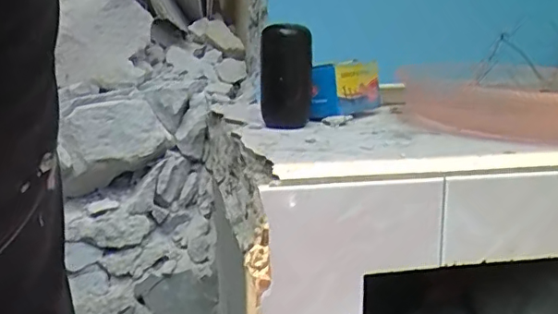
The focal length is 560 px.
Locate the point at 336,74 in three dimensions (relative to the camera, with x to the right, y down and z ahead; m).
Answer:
(0.078, -0.111, 0.758)

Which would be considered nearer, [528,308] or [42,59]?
[42,59]

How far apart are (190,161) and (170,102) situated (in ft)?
0.37

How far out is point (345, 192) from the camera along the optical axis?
1.587 feet

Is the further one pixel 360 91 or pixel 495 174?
pixel 360 91

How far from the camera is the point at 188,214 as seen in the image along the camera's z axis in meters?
1.00

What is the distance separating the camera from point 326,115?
0.76 meters

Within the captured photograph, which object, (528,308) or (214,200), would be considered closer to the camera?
(528,308)

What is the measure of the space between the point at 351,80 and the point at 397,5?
1.105 ft

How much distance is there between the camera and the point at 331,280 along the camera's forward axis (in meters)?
0.49

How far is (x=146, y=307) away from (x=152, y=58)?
48.8cm

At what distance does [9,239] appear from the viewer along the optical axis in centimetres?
24.8

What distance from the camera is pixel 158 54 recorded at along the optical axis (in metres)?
1.15

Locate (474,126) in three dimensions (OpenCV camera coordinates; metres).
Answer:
(0.247, -0.039, 0.711)

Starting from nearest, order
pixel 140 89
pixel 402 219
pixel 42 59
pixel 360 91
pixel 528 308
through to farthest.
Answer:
pixel 42 59
pixel 402 219
pixel 528 308
pixel 360 91
pixel 140 89

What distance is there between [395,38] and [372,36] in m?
0.08

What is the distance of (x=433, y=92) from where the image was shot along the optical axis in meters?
0.83

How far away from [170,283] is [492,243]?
62.2 centimetres

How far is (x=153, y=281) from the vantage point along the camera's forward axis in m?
0.98

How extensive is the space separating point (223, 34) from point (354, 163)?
0.68 metres

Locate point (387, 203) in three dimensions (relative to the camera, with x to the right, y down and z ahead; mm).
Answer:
(93, 40, 485)

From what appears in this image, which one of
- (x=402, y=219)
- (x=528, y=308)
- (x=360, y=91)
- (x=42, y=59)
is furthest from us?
(x=360, y=91)

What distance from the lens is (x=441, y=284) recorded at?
0.79m
